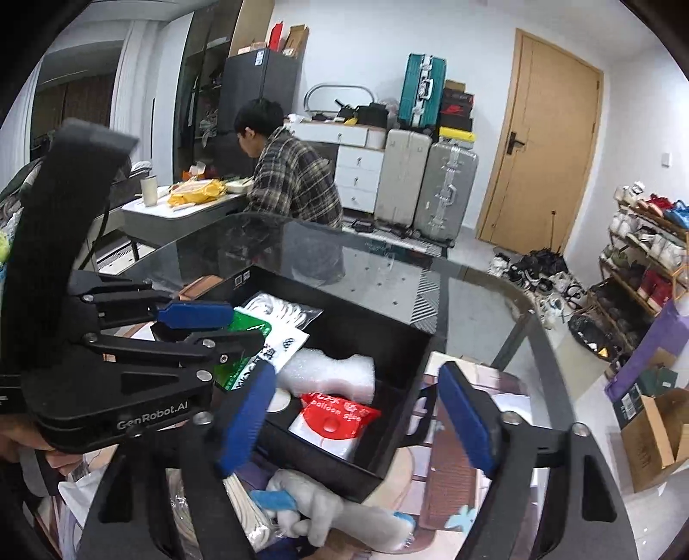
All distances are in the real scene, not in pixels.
Kindly provide the distance between the spot at (417,225) and the spot at (474,214).
=> ~0.69 meters.
Compute the depth of the spot at (390,394) in camera coordinates.
=> ~0.22 meters.
how far away is the spot at (339,131) from the spot at (534,200)
=> ~1.74 meters.
Could you tell me how far apart the spot at (347,361) and the spot at (403,343) really are?
=> ~0.05 meters.
With the spot at (339,131) as zero, what's the depth of the spot at (474,214)?
=> ~0.47 meters.
What is the distance between the camera and the spot at (417,225)?
=> ~1.86 meters.
Quick one: depth of the spot at (347,361)?
=> ~0.22 meters.
How much distance separates the camera from the spot at (534,200)?
=> ~1.84 meters.
